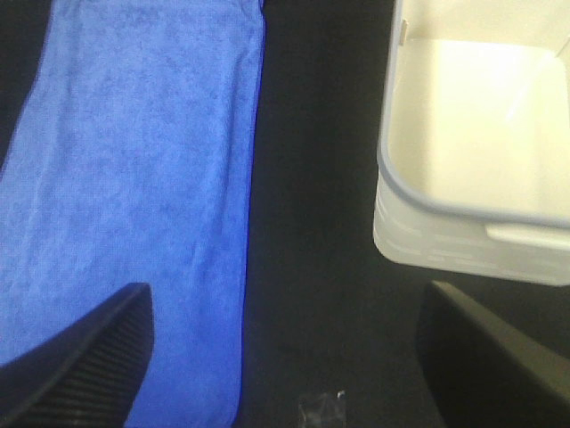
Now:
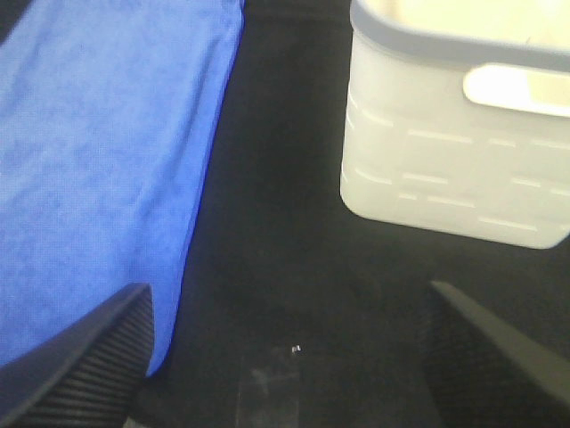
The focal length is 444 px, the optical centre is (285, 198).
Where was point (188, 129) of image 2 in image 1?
[226, 174]
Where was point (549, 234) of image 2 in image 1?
[568, 281]
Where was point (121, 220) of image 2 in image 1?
[183, 282]
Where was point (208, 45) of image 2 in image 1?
[233, 64]
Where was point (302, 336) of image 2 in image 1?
[345, 381]
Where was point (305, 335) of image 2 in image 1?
[348, 380]
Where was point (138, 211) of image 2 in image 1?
[195, 271]
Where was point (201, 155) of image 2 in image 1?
[242, 203]
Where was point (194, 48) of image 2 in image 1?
[219, 69]
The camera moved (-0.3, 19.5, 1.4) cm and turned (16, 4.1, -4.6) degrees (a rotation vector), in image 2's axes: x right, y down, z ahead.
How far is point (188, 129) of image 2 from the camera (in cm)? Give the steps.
Match in image 1: (226, 174)
Lens distortion: small
Corrected for the turn = (226, 174) rotated by (-16, -4.1, 4.6) degrees = (188, 294)
Disparity in y = 294 - 129 = 165 px
Pixels from centre = 294 - 198 = 96 px
Depth = (focal length · move down - pixels from centre · move ahead) / disparity = (444 · 19.5 - 96 · 1.4) / 165 = (8658 - 134.4) / 165 = 8523.6 / 165 = 51.7 cm
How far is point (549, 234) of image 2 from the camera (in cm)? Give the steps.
Match in image 1: (568, 281)
Lens distortion: small
Corrected for the turn = (568, 281) rotated by (-16, -4.1, 4.6) degrees = (538, 437)
Disparity in y = 437 - 234 = 203 px
Pixels from centre = 437 - 198 = 239 px
Depth = (focal length · move down - pixels from centre · move ahead) / disparity = (444 · 19.5 - 239 · 1.4) / 203 = (8658 - 334.6) / 203 = 8323.4 / 203 = 41.0 cm
